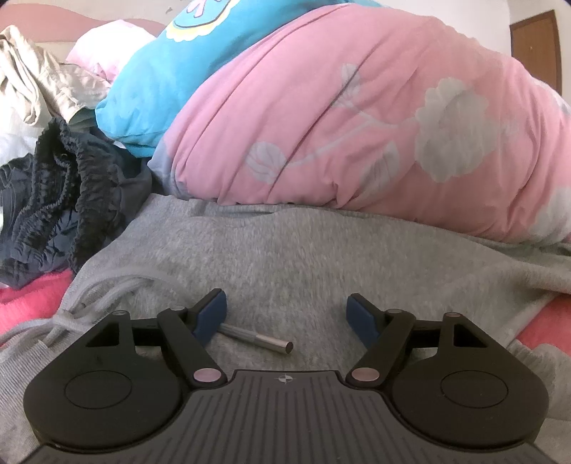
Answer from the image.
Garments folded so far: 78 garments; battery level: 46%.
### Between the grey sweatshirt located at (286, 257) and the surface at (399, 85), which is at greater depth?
the surface at (399, 85)

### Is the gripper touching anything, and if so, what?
The gripper appears to be touching the grey fabric in front of it, though a firm grip can't be confirmed.

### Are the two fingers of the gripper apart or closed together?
Apart

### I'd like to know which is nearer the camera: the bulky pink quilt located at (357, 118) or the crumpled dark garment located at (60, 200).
the crumpled dark garment

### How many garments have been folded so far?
So far, 78 garments have been folded.

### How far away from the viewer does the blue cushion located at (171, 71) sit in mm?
228 mm

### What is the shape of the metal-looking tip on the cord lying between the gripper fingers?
It is a thin, narrow cylinder.

